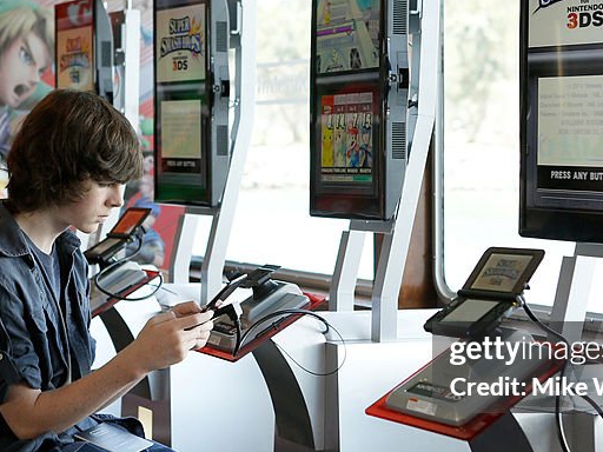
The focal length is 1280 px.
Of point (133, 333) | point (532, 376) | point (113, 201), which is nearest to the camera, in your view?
point (532, 376)

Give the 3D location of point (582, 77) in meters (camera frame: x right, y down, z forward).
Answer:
(0.53, -0.28, 2.43)

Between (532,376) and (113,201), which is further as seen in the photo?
(113,201)

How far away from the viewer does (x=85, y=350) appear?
2732 mm

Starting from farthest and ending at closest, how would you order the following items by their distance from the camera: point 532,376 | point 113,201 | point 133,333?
point 133,333 → point 113,201 → point 532,376

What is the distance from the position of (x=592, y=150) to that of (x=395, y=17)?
0.83 m

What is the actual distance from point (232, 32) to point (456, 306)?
1715 mm

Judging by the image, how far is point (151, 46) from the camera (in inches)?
212

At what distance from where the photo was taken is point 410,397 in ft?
7.83

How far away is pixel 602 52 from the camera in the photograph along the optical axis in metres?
2.39

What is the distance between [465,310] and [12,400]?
87 centimetres

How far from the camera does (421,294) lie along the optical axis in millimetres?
4370

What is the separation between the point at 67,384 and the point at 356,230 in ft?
3.44

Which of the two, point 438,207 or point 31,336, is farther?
point 438,207

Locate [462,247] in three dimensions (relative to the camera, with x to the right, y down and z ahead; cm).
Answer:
(54, 7, 433)

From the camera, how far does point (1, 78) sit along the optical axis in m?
5.41

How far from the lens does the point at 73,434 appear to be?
2616 mm

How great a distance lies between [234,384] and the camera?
382 cm

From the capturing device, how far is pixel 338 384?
3.05m

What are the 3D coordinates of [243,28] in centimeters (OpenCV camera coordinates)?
(-18, -59, 386)

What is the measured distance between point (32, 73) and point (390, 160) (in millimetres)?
2739

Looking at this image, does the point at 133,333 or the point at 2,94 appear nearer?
the point at 133,333

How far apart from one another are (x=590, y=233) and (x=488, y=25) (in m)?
1.75
